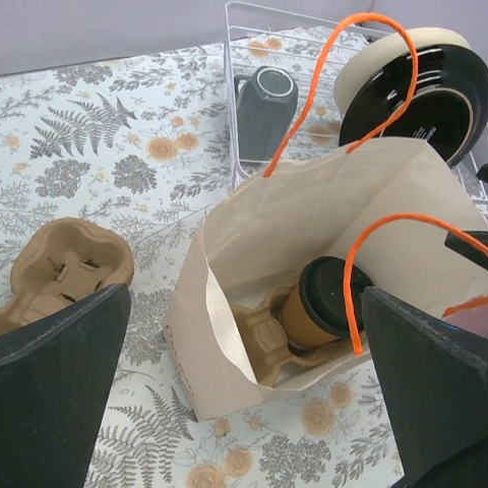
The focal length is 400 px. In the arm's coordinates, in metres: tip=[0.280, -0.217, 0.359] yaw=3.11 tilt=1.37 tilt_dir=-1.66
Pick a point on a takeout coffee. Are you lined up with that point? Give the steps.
Takeout coffee: at (313, 314)
Going straight down, the gripper lands at: (162, 401)
Gap right in the image ≈ 0.131 m
Gap up in the image ≈ 0.074 m
Image right, in the arm's axes = (cos(yaw), sin(yaw)) = (cos(3.11), sin(3.11)) = (-1.000, 0.032)
Image up, in the arm's axes = (-sin(yaw), cos(yaw)) = (-0.032, -1.000)
Move = gap right * image right + gap up * image up = 0.131 * (-1.000, 0.032) + 0.074 * (-0.032, -1.000) = (-0.133, -0.070) m
New position = tip + move = (0.280, -0.217) + (-0.133, -0.070) = (0.147, -0.287) m
Distance to move = sqrt((-0.133)^2 + (-0.070)^2) = 0.150 m
Lined up (within 0.02 m)? 0.150 >= 0.02, so no
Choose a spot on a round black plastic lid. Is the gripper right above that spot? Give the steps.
Round black plastic lid: at (322, 277)
Going straight down, the gripper lands at: (162, 401)
Gap right in the image ≈ 0.140 m
Gap up in the image ≈ 0.112 m
Image right, in the arm's axes = (cos(yaw), sin(yaw)) = (cos(3.11), sin(3.11)) = (-1.000, 0.032)
Image up, in the arm's axes = (-sin(yaw), cos(yaw)) = (-0.032, -1.000)
Move = gap right * image right + gap up * image up = 0.140 * (-1.000, 0.032) + 0.112 * (-0.032, -1.000) = (-0.144, -0.108) m
New position = tip + move = (0.280, -0.217) + (-0.144, -0.108) = (0.136, -0.325) m
Distance to move = sqrt((-0.144)^2 + (-0.108)^2) = 0.180 m
Lined up (within 0.02 m)? 0.180 >= 0.02, so no
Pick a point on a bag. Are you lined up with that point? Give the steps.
Bag: at (302, 212)
Going straight down, the gripper lands at: (162, 401)
Gap right in the image ≈ 0.091 m
Gap up in the image ≈ 0.139 m
Image right, in the arm's axes = (cos(yaw), sin(yaw)) = (cos(3.11), sin(3.11)) = (-1.000, 0.032)
Image up, in the arm's axes = (-sin(yaw), cos(yaw)) = (-0.032, -1.000)
Move = gap right * image right + gap up * image up = 0.091 * (-1.000, 0.032) + 0.139 * (-0.032, -1.000) = (-0.095, -0.136) m
New position = tip + move = (0.280, -0.217) + (-0.095, -0.136) = (0.185, -0.353) m
Distance to move = sqrt((-0.095)^2 + (-0.136)^2) = 0.166 m
Lined up (within 0.02 m)? 0.166 >= 0.02, so no
